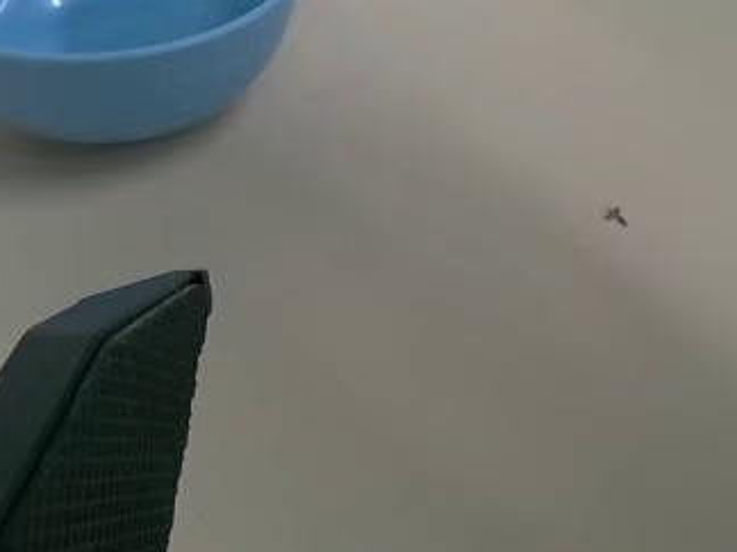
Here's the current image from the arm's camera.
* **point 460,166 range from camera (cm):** 30.9
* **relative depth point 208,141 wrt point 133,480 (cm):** 22.9
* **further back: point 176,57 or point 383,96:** point 383,96
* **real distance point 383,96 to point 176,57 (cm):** 9.1
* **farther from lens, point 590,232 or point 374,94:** point 374,94
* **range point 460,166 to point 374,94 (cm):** 4.9
